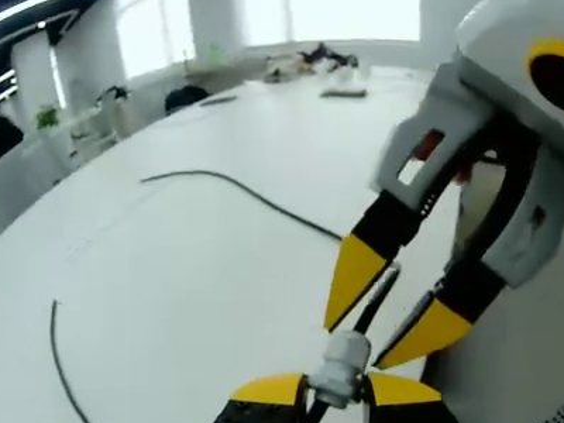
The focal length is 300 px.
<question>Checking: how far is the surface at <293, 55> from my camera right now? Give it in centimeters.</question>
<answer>around 151.0 cm</answer>
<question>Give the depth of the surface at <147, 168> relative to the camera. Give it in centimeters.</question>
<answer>around 73.6 cm</answer>
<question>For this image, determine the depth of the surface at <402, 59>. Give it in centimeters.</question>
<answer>around 189.8 cm</answer>
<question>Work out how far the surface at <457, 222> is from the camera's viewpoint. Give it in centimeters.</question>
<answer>around 37.0 cm</answer>
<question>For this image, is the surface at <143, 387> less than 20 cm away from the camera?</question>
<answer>nope</answer>
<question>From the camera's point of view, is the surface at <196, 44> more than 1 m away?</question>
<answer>yep</answer>
